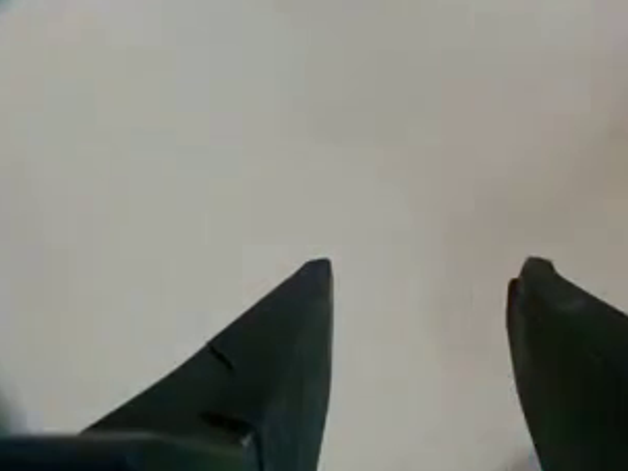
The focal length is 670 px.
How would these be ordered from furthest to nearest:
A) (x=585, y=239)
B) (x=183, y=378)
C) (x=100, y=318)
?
(x=100, y=318) → (x=585, y=239) → (x=183, y=378)

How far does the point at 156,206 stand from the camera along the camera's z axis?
0.34 metres

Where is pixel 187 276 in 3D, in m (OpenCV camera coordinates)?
(-0.061, 0.019, 0.339)

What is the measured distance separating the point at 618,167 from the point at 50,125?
0.915 ft

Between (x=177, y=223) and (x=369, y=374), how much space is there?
11.8cm

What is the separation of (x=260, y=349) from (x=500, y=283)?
243 mm

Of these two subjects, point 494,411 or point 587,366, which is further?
point 494,411

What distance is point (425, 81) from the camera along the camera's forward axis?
309mm

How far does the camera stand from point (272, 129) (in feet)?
1.07

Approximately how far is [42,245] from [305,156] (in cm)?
14.5

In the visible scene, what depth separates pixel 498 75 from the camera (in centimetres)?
30.1

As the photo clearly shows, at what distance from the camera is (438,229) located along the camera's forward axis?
308 millimetres

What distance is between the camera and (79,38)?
0.35 metres

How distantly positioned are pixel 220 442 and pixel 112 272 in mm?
305

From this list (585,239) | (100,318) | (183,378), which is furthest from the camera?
(100,318)

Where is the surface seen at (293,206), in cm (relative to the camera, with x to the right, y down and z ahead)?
(-0.9, -1.4, 32.5)

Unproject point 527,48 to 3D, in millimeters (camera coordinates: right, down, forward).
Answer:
(98, -85, 297)

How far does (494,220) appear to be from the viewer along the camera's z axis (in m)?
0.30

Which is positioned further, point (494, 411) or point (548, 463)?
point (494, 411)

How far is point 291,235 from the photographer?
32.5 cm

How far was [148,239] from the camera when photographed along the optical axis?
344 millimetres

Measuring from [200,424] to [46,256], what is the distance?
12.63 inches

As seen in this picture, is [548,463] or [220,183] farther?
[220,183]
